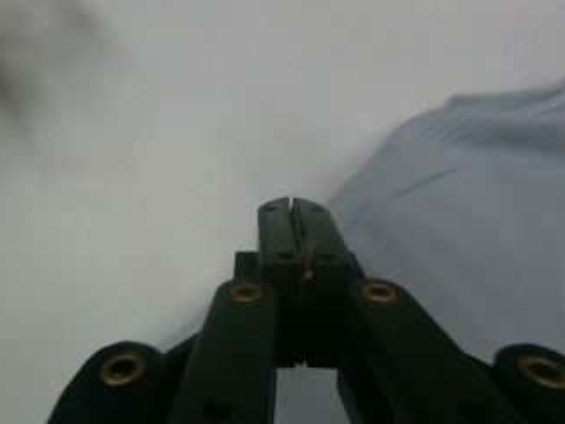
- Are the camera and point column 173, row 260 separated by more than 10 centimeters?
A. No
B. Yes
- B.
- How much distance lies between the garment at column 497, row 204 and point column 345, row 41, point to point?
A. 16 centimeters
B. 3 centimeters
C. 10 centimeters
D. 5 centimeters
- A.
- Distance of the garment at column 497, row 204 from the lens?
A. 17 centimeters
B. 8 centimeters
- A.
